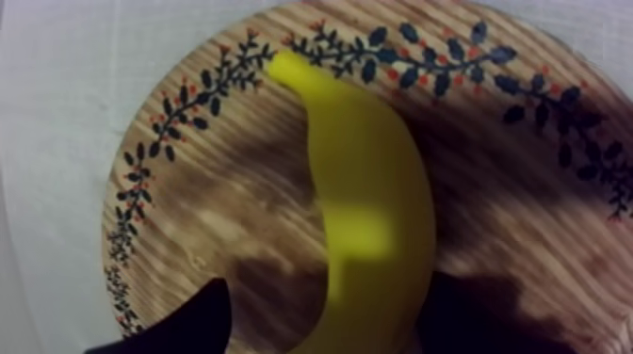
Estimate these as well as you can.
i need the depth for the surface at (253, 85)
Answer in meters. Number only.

0.148

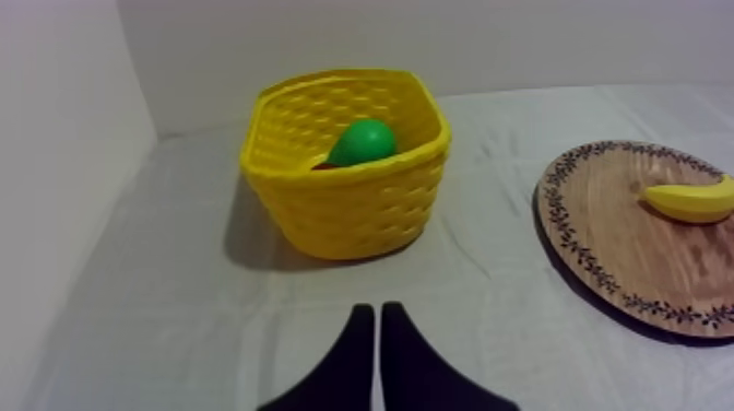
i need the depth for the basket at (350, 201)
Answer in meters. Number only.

0.326

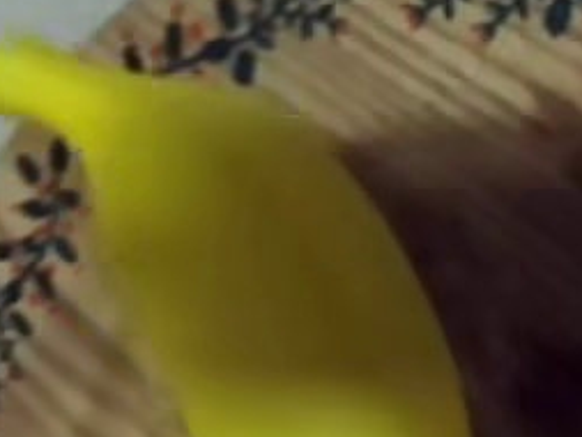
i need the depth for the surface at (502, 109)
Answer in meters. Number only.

0.181

